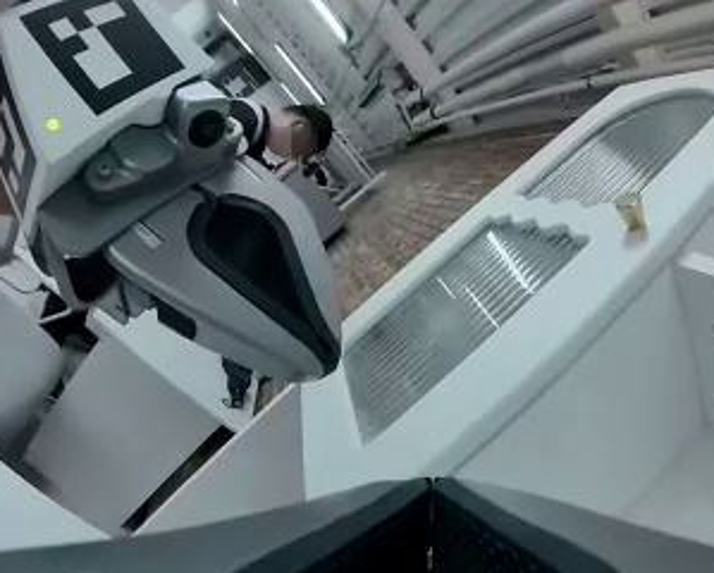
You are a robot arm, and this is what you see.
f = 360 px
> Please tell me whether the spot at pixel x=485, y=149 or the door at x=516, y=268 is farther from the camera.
Probably the spot at pixel x=485, y=149.
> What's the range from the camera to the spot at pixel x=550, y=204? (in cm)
It's roughly 33.0 cm from the lens.
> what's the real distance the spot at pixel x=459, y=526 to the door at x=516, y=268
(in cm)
roughly 26.7 cm
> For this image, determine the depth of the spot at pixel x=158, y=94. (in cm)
13.7 cm from the camera.
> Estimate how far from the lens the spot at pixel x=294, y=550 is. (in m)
Roughly 0.072 m.
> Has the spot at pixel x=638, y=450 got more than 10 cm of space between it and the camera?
Yes
